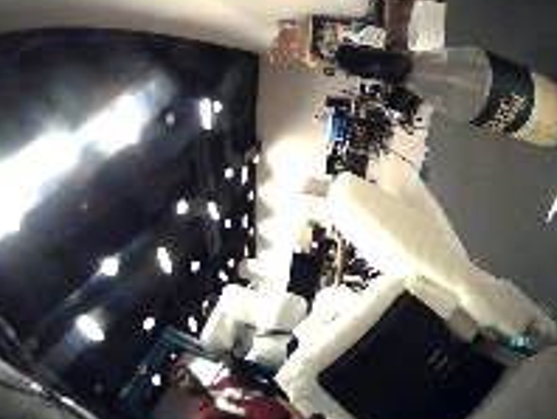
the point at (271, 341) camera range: 15.8 inches
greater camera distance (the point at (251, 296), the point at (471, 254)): the point at (251, 296)
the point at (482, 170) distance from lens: 11.2 inches
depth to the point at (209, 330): 21.0 inches
